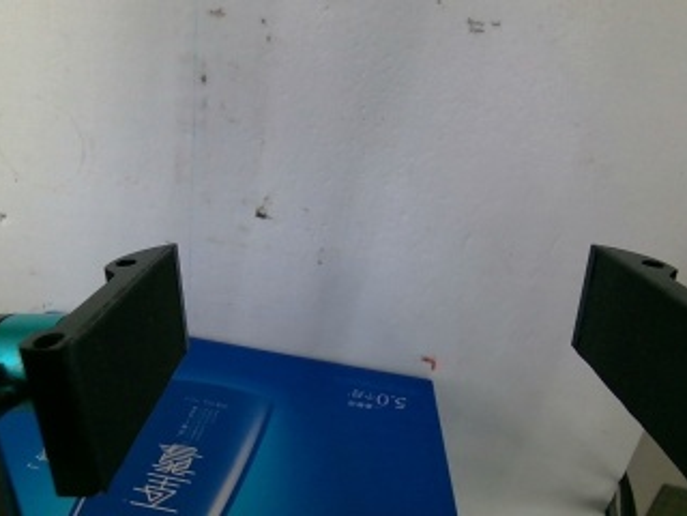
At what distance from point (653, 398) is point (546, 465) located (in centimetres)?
27.1

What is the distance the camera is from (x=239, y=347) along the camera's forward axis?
0.289m

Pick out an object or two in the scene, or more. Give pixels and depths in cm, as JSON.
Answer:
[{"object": "blue box", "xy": [314, 452], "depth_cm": 22.2}, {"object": "speckled white cover", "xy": [368, 130], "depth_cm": 24.4}]

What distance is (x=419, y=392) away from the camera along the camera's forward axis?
27.7cm

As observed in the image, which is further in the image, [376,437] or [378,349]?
[378,349]

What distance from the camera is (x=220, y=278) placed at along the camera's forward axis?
0.911 ft

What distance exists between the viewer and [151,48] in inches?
9.27

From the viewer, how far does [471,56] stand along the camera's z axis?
23.0 centimetres

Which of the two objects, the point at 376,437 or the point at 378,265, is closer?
the point at 376,437

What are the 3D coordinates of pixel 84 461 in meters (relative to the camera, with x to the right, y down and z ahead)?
(-0.040, 0.031, 0.070)

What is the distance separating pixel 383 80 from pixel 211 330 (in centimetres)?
17.7

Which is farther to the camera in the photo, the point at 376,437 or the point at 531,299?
the point at 531,299

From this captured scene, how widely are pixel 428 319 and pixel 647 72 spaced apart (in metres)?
0.170

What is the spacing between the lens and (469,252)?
265 mm

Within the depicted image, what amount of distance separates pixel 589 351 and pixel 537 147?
16.7cm

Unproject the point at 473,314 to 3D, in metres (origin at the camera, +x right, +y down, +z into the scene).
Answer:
(0.077, 0.034, 0.278)

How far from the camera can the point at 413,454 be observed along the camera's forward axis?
9.11 inches

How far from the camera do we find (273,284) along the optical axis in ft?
0.910
